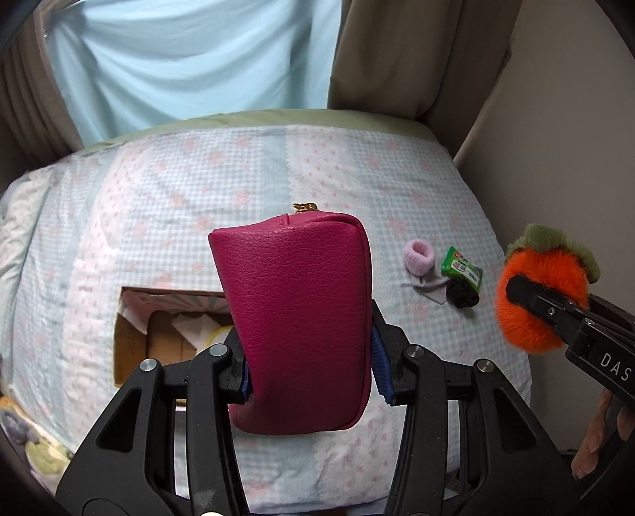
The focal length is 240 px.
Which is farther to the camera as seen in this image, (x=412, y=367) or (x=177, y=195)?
(x=177, y=195)

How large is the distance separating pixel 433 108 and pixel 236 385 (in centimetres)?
97.2

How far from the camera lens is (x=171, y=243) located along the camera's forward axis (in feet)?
1.523

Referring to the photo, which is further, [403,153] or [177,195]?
[403,153]

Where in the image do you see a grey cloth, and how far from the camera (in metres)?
[431,285], 0.461 metres

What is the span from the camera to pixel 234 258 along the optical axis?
82mm

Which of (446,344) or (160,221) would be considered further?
(160,221)

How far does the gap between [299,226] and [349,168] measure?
56.4 cm

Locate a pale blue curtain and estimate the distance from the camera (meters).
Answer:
[191, 56], 0.625 meters

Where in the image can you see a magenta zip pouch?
[298,318]

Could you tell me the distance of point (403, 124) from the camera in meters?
0.767

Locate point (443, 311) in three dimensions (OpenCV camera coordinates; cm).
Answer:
(26.0, 14.2, 44.8)

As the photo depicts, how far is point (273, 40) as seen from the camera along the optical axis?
0.657 meters

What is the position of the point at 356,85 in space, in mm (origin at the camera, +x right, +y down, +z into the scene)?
(131, -528, 694)

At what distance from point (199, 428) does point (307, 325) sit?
50 mm

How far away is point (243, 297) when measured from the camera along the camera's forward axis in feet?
0.262

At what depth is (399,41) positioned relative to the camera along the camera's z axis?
513 mm

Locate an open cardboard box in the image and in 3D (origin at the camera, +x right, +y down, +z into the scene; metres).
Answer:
(131, 337), at (-0.320, 0.163, 0.306)

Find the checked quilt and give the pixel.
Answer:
[238, 179]

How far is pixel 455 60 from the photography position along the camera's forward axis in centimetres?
54.7

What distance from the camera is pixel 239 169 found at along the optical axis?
1.889ft

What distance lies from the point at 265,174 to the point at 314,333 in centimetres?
54.7

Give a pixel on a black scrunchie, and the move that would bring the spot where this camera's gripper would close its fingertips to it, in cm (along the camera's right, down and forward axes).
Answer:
(462, 295), offset (29.5, 7.1, 29.7)
